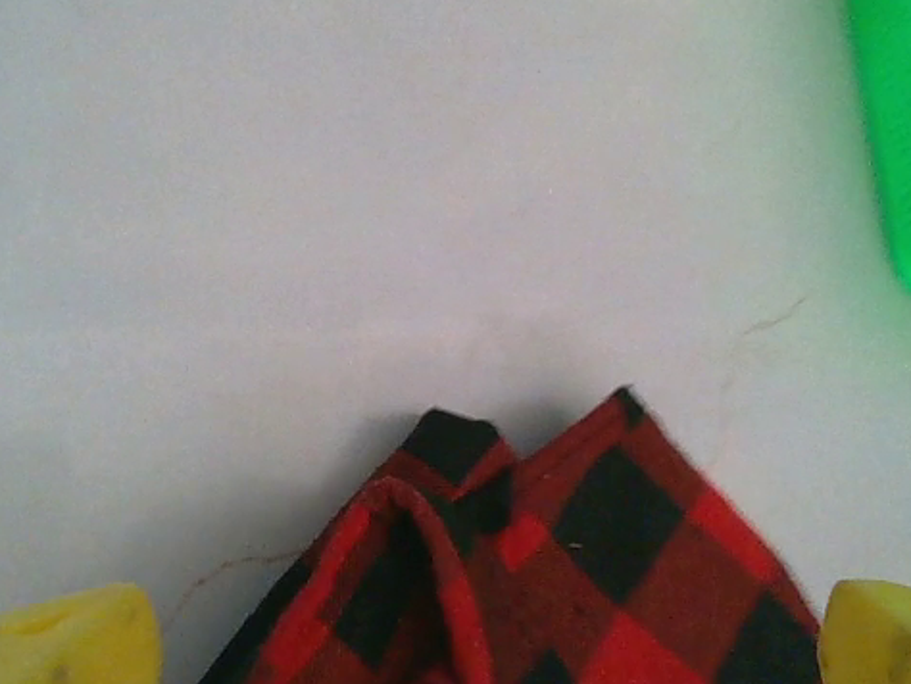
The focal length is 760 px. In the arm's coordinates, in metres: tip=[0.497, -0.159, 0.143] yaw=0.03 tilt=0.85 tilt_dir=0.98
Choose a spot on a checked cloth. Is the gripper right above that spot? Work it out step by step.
Checked cloth: at (562, 625)
Going straight down, the gripper lands at: (218, 560)
Error right in the picture: about 0.088 m
Error up in the picture: about -0.021 m
Picture right, in the arm's axes = (cos(yaw), sin(yaw)) = (cos(0.03), sin(0.03)) = (1.000, 0.030)
Picture up, in the arm's axes = (-sin(yaw), cos(yaw)) = (-0.030, 1.000)
Move = error right * picture right + error up * picture up = 0.088 * (1.000, 0.030) + (-0.021) * (-0.030, 1.000) = (0.089, -0.018) m
Target = tip + move = (0.497, -0.159) + (0.089, -0.018) = (0.586, -0.177) m
Length of the move = sqrt(0.089^2 + (-0.018)^2) = 0.091 m
Lined up (within 0.02 m)? 0.091 >= 0.02, so no
